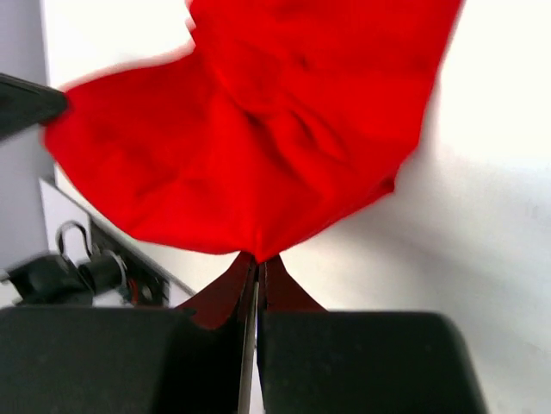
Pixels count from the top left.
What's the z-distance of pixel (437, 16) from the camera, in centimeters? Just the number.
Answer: 21.4
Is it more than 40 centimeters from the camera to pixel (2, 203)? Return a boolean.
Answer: True
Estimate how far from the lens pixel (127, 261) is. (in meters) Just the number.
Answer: 0.539
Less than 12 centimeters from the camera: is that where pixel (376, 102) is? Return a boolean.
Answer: False
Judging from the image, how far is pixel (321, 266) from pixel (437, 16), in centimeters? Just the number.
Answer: 21.6
